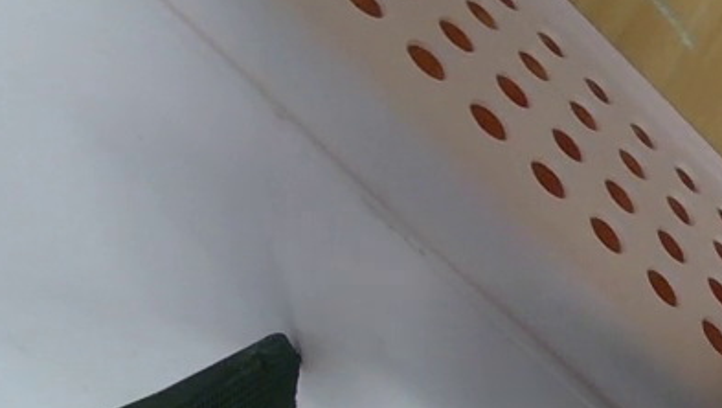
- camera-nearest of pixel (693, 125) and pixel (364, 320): pixel (364, 320)
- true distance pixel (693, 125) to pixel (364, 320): 10.0 centimeters
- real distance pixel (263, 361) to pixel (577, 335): 5.1 centimeters
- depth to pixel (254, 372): 13.0 centimeters
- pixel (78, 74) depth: 13.4 centimeters
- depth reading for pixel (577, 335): 12.4 centimeters
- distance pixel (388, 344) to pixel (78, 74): 6.4 centimeters
